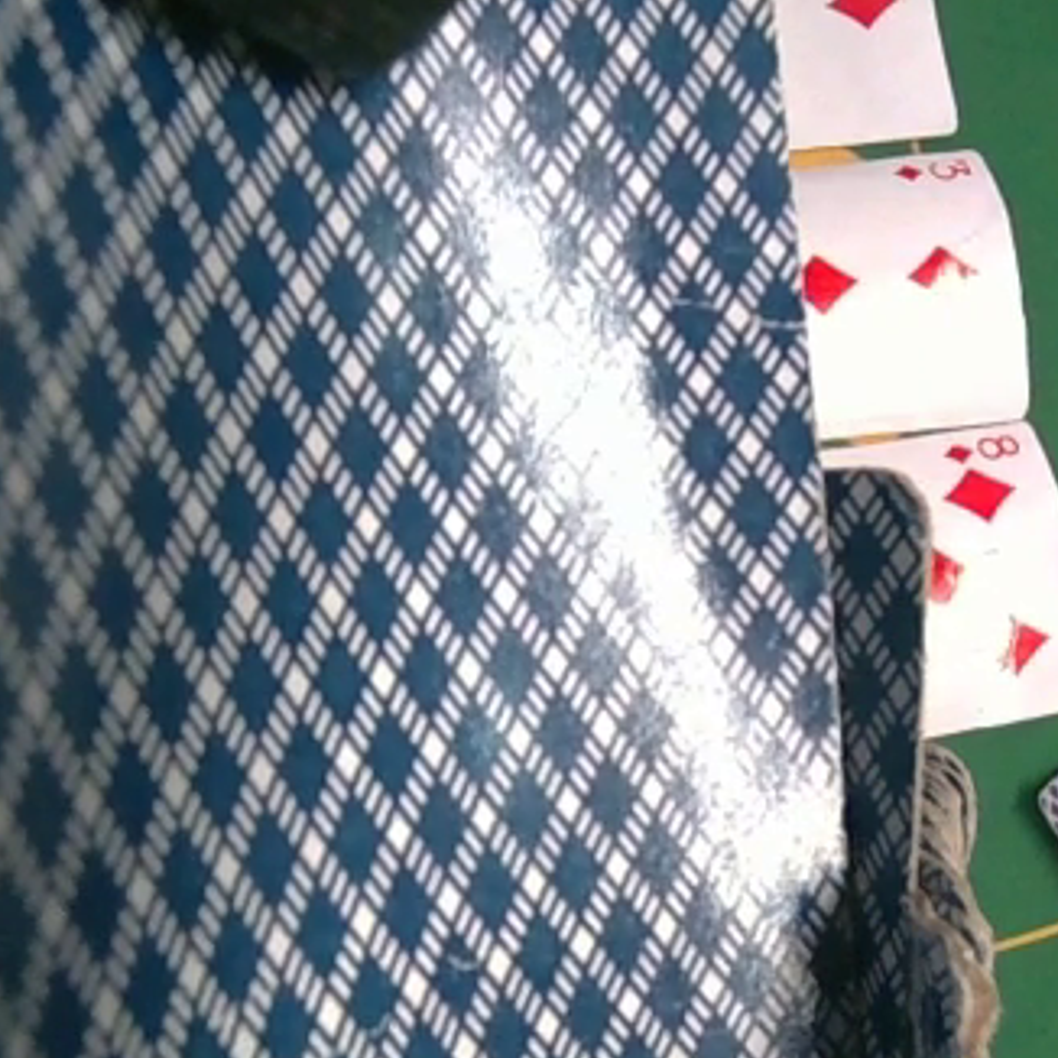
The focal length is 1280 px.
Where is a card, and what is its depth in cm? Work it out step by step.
Position in the image: (913, 306)
Endpoints: (897, 159), (925, 427)
Span in pixels = sqrt((925 - 897)**2 + (427 - 159)**2) = 269 px
Actual span ~ 5.7 cm
Depth = focal length * actual span / span in pixels = 1280 * 5.7 / 269 = 27.1 cm
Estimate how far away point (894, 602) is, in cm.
6.2
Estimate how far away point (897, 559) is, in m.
0.062
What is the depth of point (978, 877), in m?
0.248
